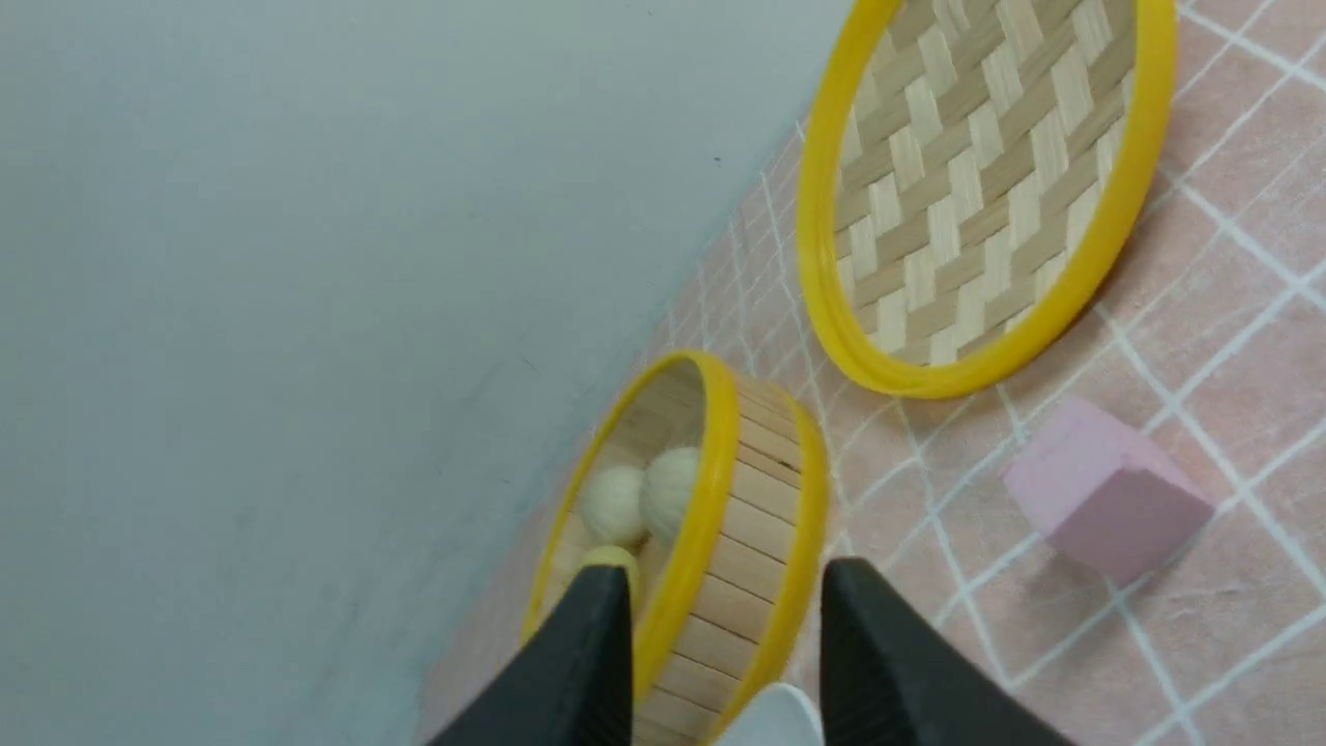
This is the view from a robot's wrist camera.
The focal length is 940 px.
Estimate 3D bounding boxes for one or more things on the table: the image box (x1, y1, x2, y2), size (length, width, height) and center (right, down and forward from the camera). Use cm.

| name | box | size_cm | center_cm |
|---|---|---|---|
| pink block | [1003, 397, 1214, 585] | [3.6, 3.2, 3.5] | [12.9, 3.4, 26.8] |

